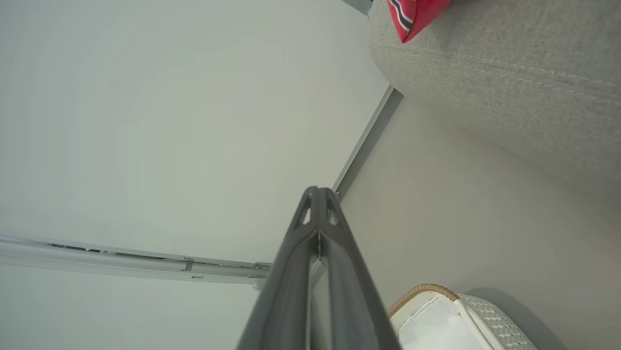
The spot at [480, 82] lies at roughly 0.197 m from the camera.
The spot at [281, 92] has a depth from the camera of 0.664 m.
The spot at [505, 126] is at a depth of 0.201 m.
In camera coordinates, the spot at [286, 189] has a depth of 0.843 m.
For the spot at [241, 57] versus the spot at [519, 17], the deeper object is the spot at [241, 57].
From the lens, the spot at [203, 55] is about 0.580 m away.
